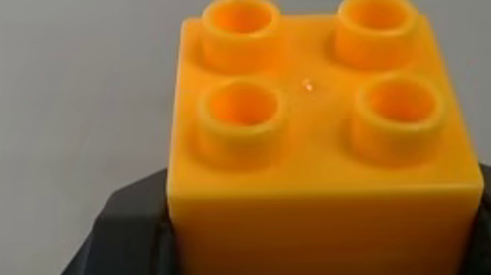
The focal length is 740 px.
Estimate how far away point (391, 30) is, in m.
0.087
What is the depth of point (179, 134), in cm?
8.2
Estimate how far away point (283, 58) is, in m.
0.092
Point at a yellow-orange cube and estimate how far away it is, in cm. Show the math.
Position in the image: (322, 190)
Opposite edges: (168, 196), (482, 187)
Size in the image = √((482 − 168)² + (196 − 187)²) = 314 px
Physical size ≈ 3.2 cm
Depth = focal length × physical size ÷ size in the image = 740 × 3.2 ÷ 314 = 7.5 cm
